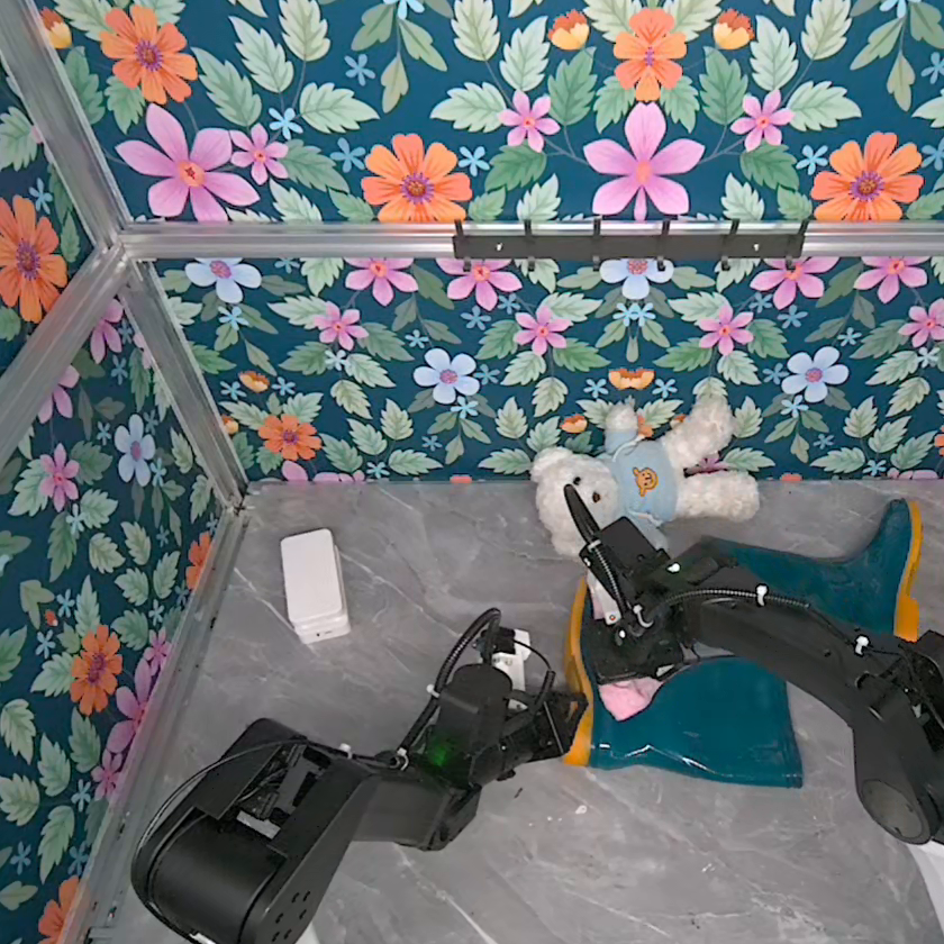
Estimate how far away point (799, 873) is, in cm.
87.4
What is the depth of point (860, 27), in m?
0.790
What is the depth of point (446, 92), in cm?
83.6
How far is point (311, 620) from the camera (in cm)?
104.0
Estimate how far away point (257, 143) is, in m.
0.877
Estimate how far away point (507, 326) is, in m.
1.068
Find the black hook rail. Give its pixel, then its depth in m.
(665, 244), 0.935 m
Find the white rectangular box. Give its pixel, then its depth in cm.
(312, 562), 107.5 cm
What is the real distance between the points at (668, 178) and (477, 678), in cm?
58.3
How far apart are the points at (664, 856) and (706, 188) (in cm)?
73.7
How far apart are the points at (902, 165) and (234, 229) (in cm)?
75.7
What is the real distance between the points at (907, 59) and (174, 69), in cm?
73.1
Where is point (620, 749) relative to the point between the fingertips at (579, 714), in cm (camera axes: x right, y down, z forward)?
4.6, 3.3, -3.0
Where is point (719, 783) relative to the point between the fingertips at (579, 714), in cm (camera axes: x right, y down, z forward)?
16.0, 7.8, -0.6
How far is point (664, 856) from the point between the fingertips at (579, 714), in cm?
17.9
